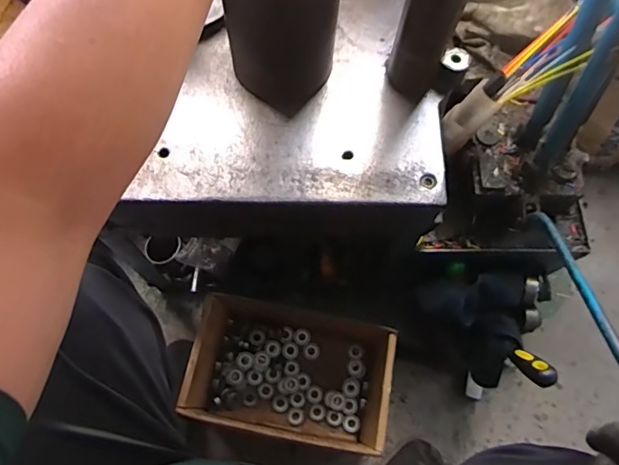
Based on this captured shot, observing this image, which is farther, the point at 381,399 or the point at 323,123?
the point at 381,399

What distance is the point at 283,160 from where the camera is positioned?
58.9cm

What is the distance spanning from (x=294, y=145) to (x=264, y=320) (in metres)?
0.42

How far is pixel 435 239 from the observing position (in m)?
0.75

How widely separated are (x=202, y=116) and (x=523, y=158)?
44.3 centimetres

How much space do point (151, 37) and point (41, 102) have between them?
0.222ft

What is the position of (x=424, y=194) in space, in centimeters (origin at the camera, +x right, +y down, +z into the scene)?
(13.8, -4.6, 58.2)

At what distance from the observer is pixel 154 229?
25.96 inches

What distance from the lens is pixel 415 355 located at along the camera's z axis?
911 millimetres

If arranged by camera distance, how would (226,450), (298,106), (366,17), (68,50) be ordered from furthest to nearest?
(226,450)
(366,17)
(298,106)
(68,50)

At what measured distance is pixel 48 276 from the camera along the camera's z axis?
23.6 centimetres

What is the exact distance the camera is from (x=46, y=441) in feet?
1.44

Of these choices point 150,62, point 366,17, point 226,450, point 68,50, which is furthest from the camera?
point 226,450

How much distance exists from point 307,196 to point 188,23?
0.31 m

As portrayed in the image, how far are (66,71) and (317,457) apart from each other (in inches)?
31.15

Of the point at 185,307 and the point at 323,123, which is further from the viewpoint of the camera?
the point at 185,307

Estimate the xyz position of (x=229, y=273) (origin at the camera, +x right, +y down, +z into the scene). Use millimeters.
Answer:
(-146, 76, 894)

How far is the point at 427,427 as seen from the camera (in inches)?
35.17

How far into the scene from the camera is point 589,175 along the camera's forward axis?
1050 mm

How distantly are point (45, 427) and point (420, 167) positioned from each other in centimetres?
47.8

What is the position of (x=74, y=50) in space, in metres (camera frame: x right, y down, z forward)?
(-0.112, -0.086, 0.231)

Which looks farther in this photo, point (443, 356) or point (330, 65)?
point (443, 356)

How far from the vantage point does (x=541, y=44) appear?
1.981 ft
